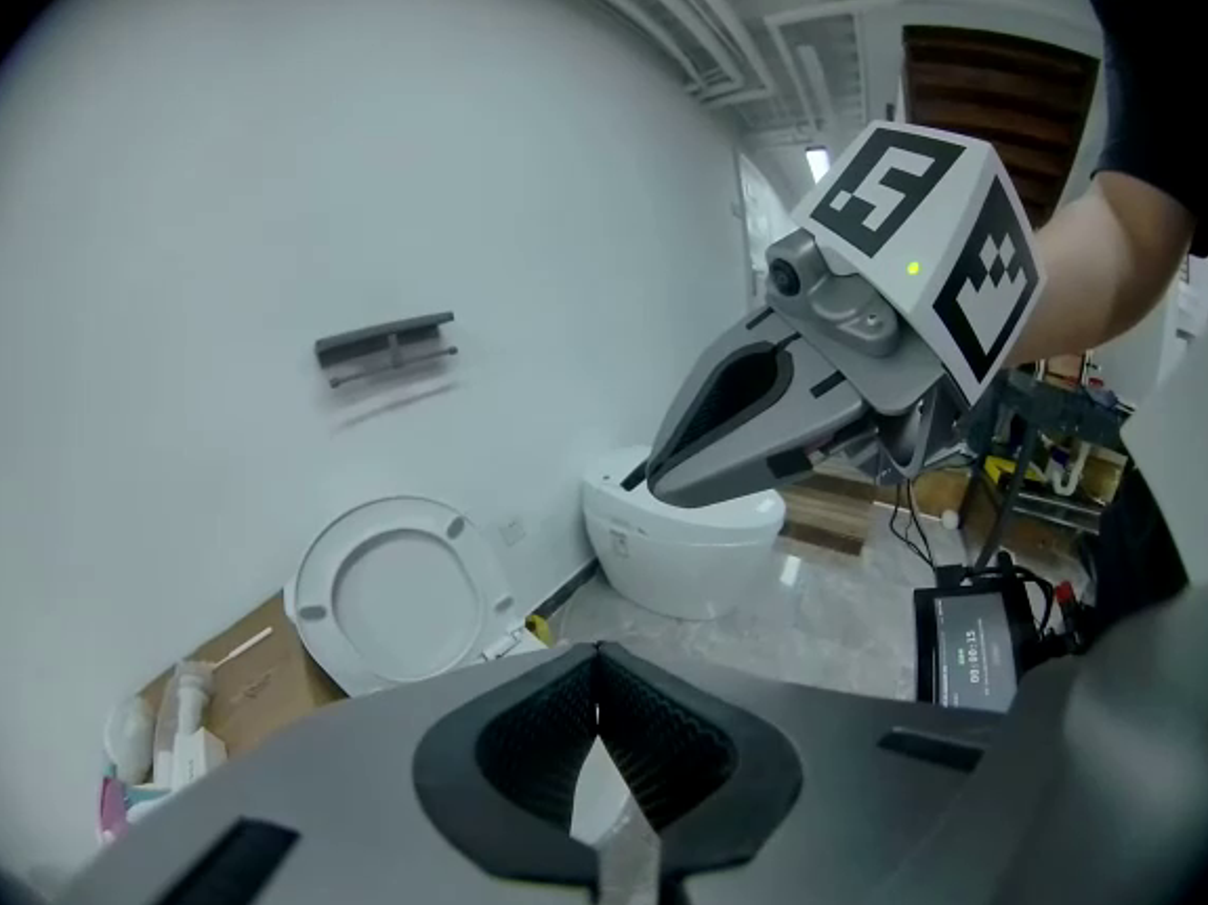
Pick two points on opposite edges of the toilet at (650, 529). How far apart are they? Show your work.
Real size ≈ 64.4 cm
Edge pixels: (583, 506), (765, 569)
Apparent size = √((765 - 583)² + (569 - 506)²) = 193 px
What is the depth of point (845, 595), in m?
1.038
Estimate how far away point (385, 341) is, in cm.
60.3
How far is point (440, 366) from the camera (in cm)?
71.7
